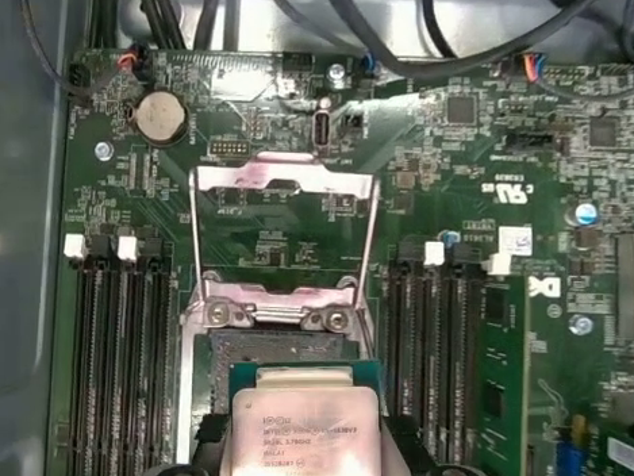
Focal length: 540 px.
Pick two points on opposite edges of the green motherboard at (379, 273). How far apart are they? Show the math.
True size ≈ 22.5 cm
Edges: (60, 269), (618, 277)
Size in pixels = √((618 − 60)² + (277 − 269)²) = 558 px
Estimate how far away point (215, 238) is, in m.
0.218
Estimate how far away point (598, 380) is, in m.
0.211
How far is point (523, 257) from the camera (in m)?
0.215
